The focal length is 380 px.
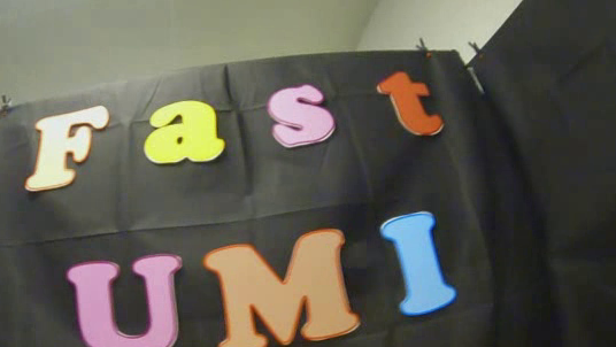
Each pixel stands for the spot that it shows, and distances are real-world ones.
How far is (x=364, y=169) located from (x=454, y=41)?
157.4 cm

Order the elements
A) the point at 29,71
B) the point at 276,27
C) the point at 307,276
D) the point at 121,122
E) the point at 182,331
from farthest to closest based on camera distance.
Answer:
the point at 276,27, the point at 29,71, the point at 121,122, the point at 307,276, the point at 182,331

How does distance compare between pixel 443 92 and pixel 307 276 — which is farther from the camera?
pixel 443 92

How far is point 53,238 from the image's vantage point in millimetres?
745

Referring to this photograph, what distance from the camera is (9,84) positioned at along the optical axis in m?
1.771

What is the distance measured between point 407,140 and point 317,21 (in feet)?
5.951

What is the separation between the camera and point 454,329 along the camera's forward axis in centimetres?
79.9

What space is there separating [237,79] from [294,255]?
25.59 inches

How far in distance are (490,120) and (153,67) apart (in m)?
2.121

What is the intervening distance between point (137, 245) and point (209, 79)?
24.81 inches

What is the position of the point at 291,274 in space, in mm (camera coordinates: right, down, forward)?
(-31, 263, 818)

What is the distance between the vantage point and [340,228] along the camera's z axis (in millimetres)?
897

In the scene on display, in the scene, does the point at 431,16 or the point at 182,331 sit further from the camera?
the point at 431,16

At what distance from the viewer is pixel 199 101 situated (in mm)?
1043

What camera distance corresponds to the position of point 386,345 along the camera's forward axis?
76.9cm

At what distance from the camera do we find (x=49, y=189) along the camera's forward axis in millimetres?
805

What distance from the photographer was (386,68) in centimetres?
120.2

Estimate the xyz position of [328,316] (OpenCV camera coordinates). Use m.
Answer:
(0.063, 0.367, 0.784)

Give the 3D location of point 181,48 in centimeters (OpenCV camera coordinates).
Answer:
(-80.2, -98.4, 223.7)

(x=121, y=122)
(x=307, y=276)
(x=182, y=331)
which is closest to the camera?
(x=182, y=331)

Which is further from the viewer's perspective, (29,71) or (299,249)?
(29,71)

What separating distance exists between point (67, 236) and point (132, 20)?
5.707 ft

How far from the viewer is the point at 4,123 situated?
870 millimetres
